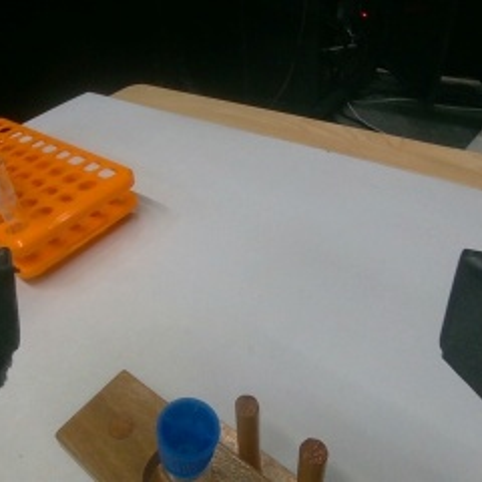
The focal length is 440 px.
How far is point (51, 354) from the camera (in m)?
0.292
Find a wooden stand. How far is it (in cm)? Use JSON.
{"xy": [105, 436], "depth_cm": 15.3}
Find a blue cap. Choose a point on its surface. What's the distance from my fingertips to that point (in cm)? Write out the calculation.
Where the fingertips would meet: at (218, 266), depth ≈ 11.2 cm
Blue cap: at (189, 422), depth ≈ 11.2 cm
Ahead = object depth − fingertip depth = 11.2 − 11.2 = 0.0 cm
Right of the fingertips ≈ -0.7 cm
Down from the fingertips ≈ 4.0 cm
Total distance = √(ahead² + right² + down²) = √(0.0² + (-0.7)² + 4.0²) = 4.1 cm
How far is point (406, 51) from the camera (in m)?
1.723
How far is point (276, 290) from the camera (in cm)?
30.9
